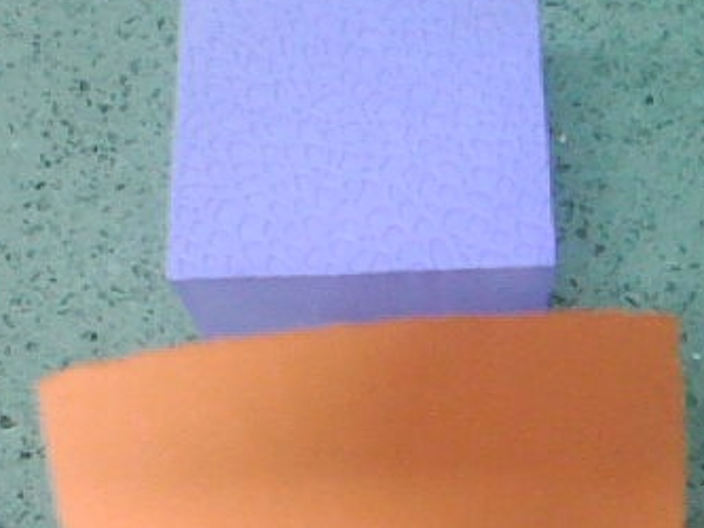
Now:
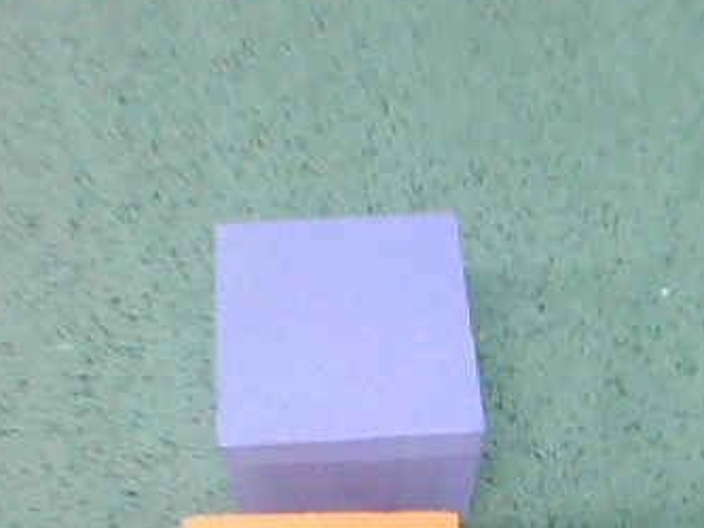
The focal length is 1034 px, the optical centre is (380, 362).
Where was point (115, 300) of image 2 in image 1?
[82, 86]
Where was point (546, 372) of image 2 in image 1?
[649, 190]
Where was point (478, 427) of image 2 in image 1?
[546, 259]
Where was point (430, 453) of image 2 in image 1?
[475, 292]
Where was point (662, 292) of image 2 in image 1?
out of view
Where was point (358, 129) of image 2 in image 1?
out of view
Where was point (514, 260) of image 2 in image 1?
[614, 36]
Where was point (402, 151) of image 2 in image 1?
out of view
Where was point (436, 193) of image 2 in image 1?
out of view
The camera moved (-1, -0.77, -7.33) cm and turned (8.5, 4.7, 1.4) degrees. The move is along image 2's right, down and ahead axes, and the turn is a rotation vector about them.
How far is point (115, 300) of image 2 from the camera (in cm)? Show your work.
Match in image 1: (82, 86)
Lens distortion: small
Corrected for the turn = (82, 86) rotated by (-8.5, -4.7, -1.4) degrees = (-8, 248)
Parallax in x = -8 − 115 = -123 px
Pixels from centre = -8 − 380 = -388 px
Depth = (focal length × move right − pixels from centre × move ahead) / parallax = (1034 × (-1) − (-388) × (-7.33)) / (-123) = (-1034 − 2844.04) / (-123) = -3878.04 / (-123) = 31.5 cm
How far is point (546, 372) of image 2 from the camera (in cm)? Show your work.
Match in image 1: (649, 190)
Lens distortion: small
Corrected for the turn = (649, 190) rotated by (-8.5, -4.7, -1.4) degrees = (555, 341)
Parallax in y = 341 − 372 = -31 px
Pixels from centre = 341 − 362 = -21 px
Depth = (focal length × move down − pixels from centre × move ahead) / parallax = (1034 × (-0.77) − (-21) × (-7.33)) / (-31) = (-796.18 − 153.93) / (-31) = -950.11 / (-31) = 30.6 cm
